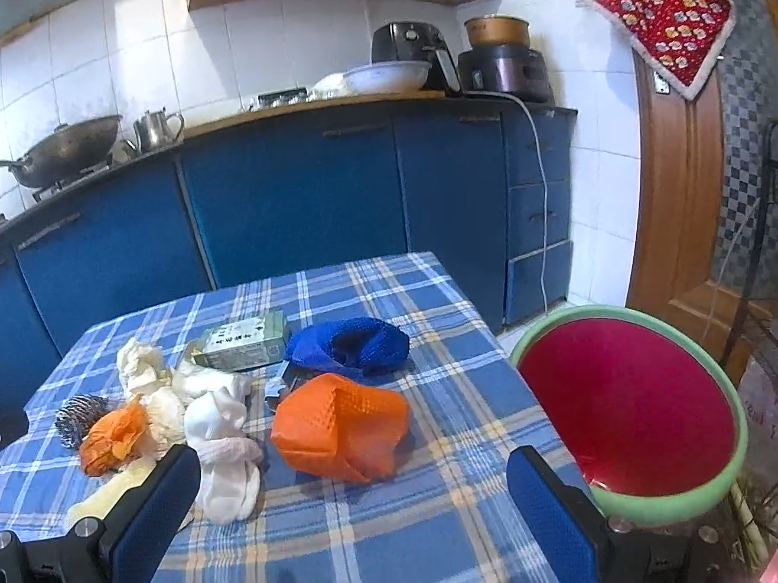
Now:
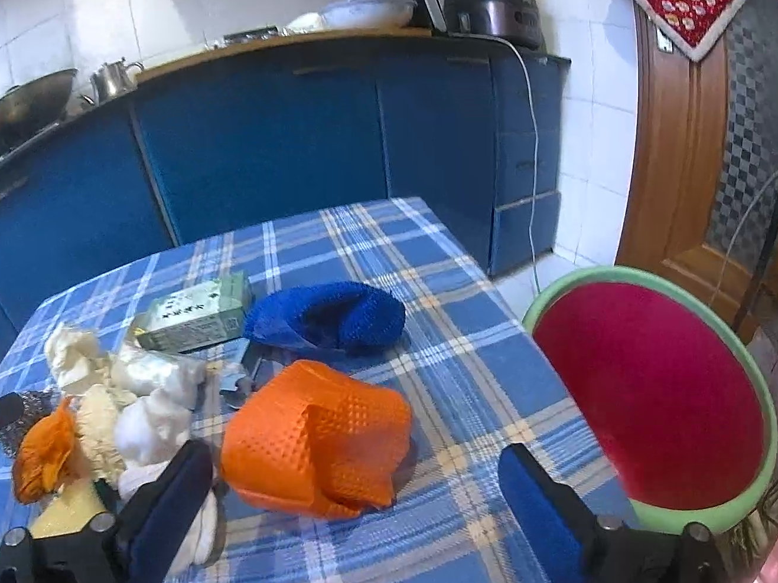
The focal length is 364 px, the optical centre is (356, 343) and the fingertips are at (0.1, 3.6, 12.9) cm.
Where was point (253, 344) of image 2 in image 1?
[292, 365]
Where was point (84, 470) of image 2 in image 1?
[149, 451]
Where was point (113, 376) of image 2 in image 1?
[174, 384]
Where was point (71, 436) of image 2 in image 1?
[142, 422]
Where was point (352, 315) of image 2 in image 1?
[369, 343]
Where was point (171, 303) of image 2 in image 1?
[222, 332]
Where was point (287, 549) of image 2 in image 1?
[313, 508]
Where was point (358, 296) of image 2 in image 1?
[373, 328]
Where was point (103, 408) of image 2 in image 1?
[171, 403]
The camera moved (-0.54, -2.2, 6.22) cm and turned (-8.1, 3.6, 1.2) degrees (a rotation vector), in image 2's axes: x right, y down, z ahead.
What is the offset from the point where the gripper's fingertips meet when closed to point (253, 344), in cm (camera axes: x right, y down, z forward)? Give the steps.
Same point in image 1: (292, 365)
Lens distortion: small
Corrected for the turn = (292, 365) rotated by (8.1, -3.6, -1.2) degrees = (268, 315)
Parallax in y = 315 - 344 = -29 px
Pixels from centre = 315 - 343 = -28 px
Depth = (focal length * move down - pixels from centre * move ahead) / parallax = (364 * (-2.2) - (-28) * 6.22) / (-29) = (-800.8 - (-174.16)) / (-29) = -626.64 / (-29) = 21.6 cm
Right of the camera: about -6.3 cm
Down from the camera: about 0.1 cm
From the fingertips = (right, down, depth) - fingertips = (-6.3, 0.1, 21.6) - (0.1, 3.6, 12.9) = (-6.4, -3.5, 8.7) cm
Between the fingers? no
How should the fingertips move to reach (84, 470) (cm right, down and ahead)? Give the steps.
Same point in image 1: (149, 451)
Lens distortion: too large to triangulate
Depth: about 14.4 cm
Right of the camera: about -14.4 cm
Down from the camera: about 6.8 cm
From the fingertips = (right, down, depth) - fingertips = (-14.4, 6.8, 14.4) - (0.1, 3.6, 12.9) = (-14.5, 3.2, 1.5) cm
Between the fingers? no
